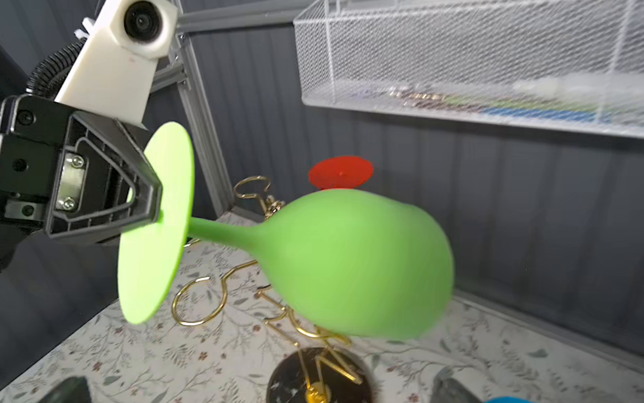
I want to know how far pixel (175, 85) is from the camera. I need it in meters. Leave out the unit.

0.805

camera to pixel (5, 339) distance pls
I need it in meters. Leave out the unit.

0.602

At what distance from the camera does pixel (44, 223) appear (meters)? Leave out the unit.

0.170

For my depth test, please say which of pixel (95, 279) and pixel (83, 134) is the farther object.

pixel (95, 279)

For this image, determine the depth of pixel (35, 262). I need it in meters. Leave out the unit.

0.621

